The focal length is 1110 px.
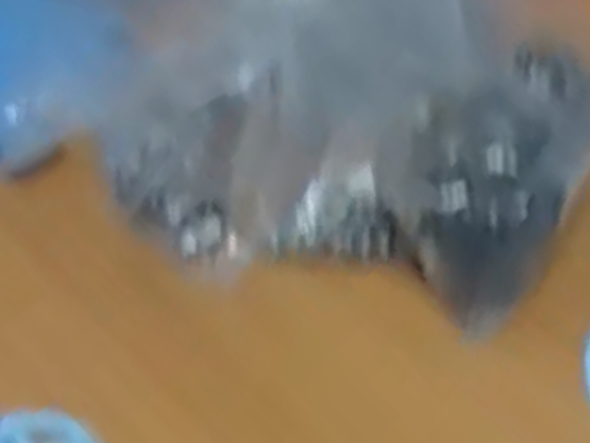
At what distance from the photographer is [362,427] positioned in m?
0.562

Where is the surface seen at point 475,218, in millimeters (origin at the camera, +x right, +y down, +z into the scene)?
(77, -1, 501)

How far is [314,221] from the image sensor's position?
1.805 ft

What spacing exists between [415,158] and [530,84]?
72 mm

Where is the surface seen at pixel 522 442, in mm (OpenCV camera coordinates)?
(103, 103, 532)

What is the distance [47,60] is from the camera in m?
1.081

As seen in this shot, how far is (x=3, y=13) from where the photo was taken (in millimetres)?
1001

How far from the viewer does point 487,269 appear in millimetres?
504

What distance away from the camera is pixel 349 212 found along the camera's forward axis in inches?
21.66

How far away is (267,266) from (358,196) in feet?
0.183

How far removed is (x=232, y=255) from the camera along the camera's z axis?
552 millimetres

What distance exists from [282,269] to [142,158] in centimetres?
10.0

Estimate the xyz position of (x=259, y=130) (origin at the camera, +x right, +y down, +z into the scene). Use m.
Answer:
(-0.018, -0.043, 0.537)

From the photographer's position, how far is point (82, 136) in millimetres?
614

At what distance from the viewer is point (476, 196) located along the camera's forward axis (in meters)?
0.501
